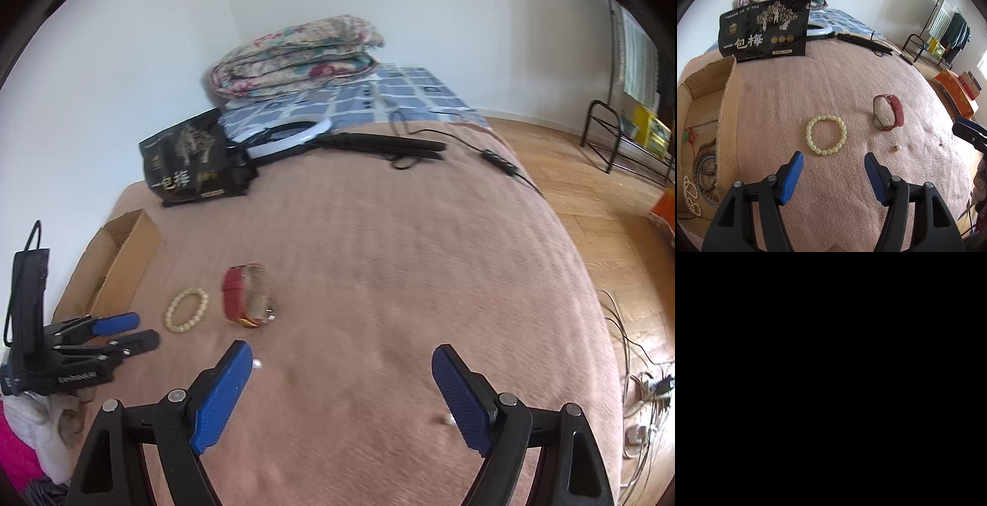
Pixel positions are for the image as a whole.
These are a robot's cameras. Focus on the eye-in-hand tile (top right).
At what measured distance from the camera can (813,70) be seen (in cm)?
23.6

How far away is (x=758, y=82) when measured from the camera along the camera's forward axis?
0.645 ft

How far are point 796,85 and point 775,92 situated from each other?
4.1 centimetres

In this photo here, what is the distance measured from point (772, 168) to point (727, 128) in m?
0.074

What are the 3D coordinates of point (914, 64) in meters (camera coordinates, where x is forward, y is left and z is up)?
(1.283, -1.166, 0.864)

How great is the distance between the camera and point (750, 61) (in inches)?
8.86

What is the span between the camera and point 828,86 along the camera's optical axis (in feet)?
0.717

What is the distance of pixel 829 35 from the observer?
329mm

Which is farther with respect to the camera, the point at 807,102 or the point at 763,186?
the point at 807,102

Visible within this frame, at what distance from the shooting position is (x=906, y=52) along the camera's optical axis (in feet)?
4.691

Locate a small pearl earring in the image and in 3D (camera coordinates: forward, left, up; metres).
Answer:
(896, 147), at (0.182, -0.106, -0.036)

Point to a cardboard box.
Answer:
[726, 108]

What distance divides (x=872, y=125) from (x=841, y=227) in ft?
0.521

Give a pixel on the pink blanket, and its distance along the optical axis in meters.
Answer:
[832, 86], 0.221 meters

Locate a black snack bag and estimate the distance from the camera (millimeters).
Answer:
[762,30], 181 millimeters

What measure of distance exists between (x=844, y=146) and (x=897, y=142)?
0.097 meters

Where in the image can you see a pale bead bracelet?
(826, 134)

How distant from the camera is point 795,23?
0.191 m

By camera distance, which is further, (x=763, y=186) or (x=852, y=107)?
(x=852, y=107)

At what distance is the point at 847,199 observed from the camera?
133 millimetres

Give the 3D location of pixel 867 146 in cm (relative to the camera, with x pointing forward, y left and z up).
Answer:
(17.4, -5.2, -3.1)

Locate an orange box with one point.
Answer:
[956,92]

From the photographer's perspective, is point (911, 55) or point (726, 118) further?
point (911, 55)
